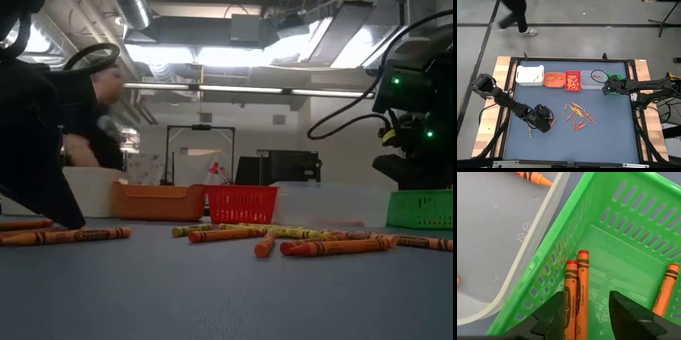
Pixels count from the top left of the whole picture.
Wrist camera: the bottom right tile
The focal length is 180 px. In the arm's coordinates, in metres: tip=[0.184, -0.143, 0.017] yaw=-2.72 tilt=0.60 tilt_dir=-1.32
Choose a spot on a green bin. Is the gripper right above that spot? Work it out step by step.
Green bin: at (644, 244)
Where the gripper would land: (584, 304)
Offset right in the image ≈ 0.050 m
Offset up in the image ≈ 0.048 m
Image right, in the arm's axes = (cos(yaw), sin(yaw)) = (cos(-2.72), sin(-2.72)) = (-0.912, -0.409)
Image up, in the arm's axes = (-sin(yaw), cos(yaw)) = (0.409, -0.912)
Move = offset right × image right + offset up × image up = 0.050 × (-0.912, -0.409) + 0.048 × (0.409, -0.912) = (-0.026, -0.064) m
New position = tip + move = (0.184, -0.143) + (-0.026, -0.064) = (0.158, -0.207) m
Distance to move = √((-0.026)² + (-0.064)²) = 0.069 m
Lined up (within 0.02 m)? 0.069 ≥ 0.02, so no
